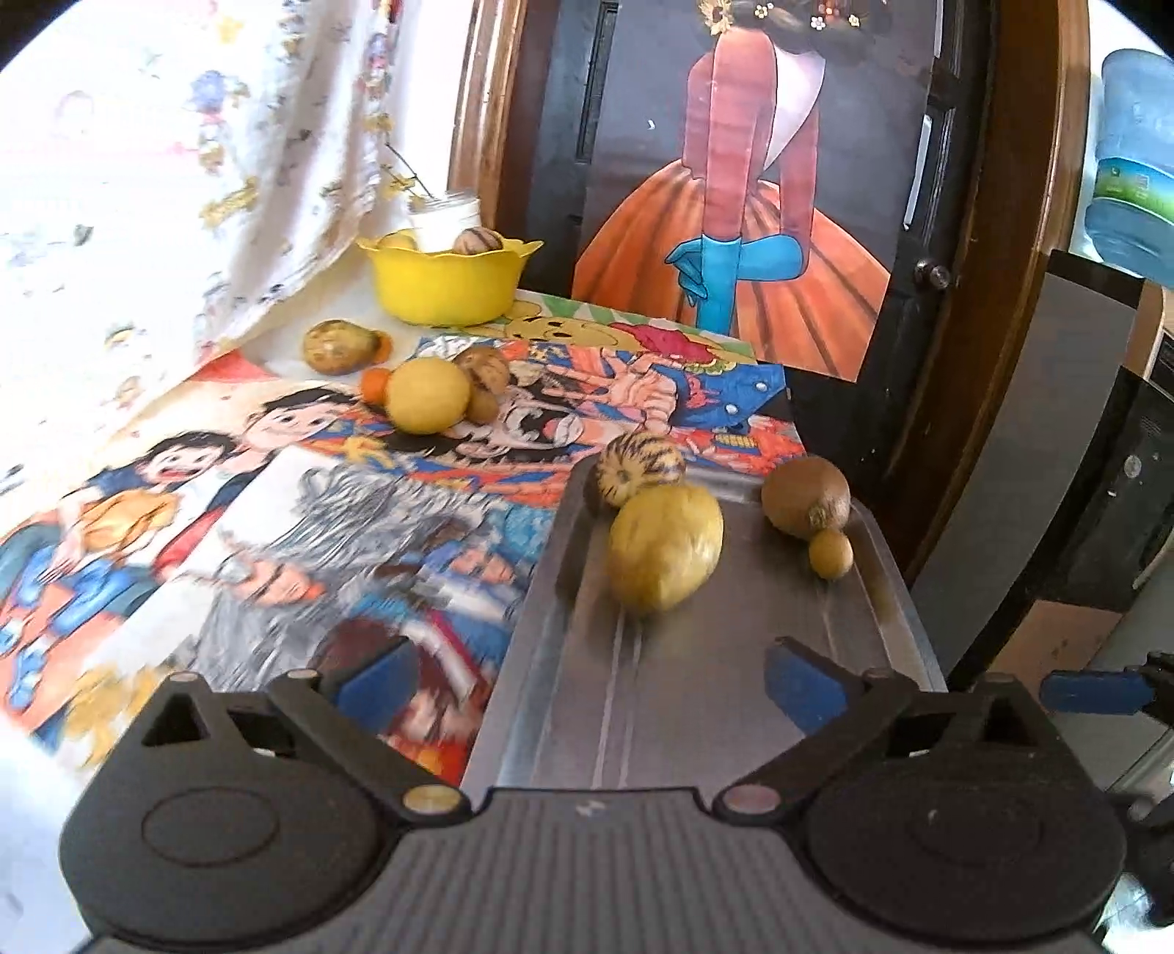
Which direction, right or left, would the large yellow-green fruit located at (666, 534) need to go to end up on the other side of the big yellow fruit located at (425, 398) as seen by the camera? Answer: Left
Of the big yellow fruit located at (425, 398) and the large yellow-green fruit located at (666, 534), how many sit further left in the photo than the large yellow-green fruit located at (666, 534): one or none? Answer: One
In a depth map where nearer surfaces are rendered brighter, which of the large yellow-green fruit located at (666, 534) or the big yellow fruit located at (425, 398) would appear darker? Answer: The big yellow fruit
